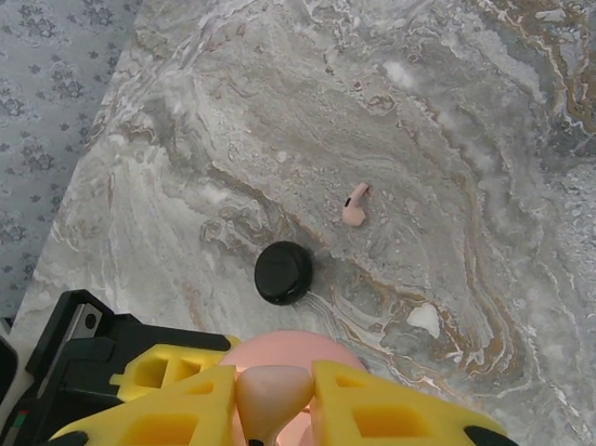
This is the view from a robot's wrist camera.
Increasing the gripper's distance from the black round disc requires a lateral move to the left.
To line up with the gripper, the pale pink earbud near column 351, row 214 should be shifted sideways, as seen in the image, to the left.
